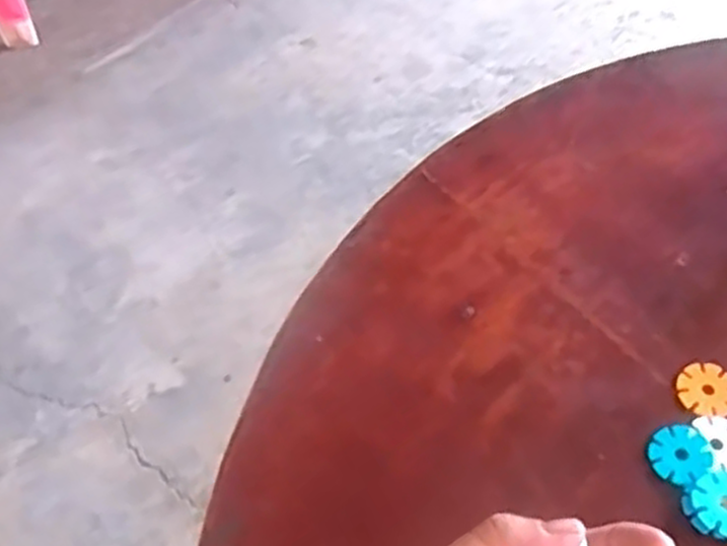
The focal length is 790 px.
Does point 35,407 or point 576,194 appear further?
point 35,407

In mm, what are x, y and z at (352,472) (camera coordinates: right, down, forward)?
(-6, 101, 405)

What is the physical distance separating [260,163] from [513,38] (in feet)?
1.572

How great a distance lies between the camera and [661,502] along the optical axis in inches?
15.13

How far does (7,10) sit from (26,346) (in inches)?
23.48

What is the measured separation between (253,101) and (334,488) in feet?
3.300

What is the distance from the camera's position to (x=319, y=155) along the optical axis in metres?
1.260

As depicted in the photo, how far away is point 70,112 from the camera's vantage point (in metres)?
1.334

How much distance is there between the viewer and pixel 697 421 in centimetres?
40.5

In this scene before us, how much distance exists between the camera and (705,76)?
1.828 ft

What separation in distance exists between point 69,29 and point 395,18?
584 millimetres

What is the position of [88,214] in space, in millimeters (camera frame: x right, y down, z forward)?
(-413, -88, 1225)

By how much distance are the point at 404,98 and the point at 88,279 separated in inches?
22.08

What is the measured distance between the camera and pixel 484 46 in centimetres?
132.3

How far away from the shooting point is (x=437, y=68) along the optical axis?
4.330 ft

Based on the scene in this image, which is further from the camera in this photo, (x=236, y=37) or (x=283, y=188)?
(x=236, y=37)

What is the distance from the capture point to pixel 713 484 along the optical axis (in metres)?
0.377

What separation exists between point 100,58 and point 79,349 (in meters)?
0.579

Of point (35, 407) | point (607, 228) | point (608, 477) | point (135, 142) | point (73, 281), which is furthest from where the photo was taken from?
point (135, 142)

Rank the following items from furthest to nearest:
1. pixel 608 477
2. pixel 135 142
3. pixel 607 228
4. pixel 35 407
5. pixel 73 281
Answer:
pixel 135 142
pixel 73 281
pixel 35 407
pixel 607 228
pixel 608 477

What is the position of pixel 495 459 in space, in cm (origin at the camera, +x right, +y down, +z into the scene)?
(6.8, 9.5, 40.4)

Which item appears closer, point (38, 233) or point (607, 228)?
point (607, 228)

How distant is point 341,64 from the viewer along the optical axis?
4.448 ft
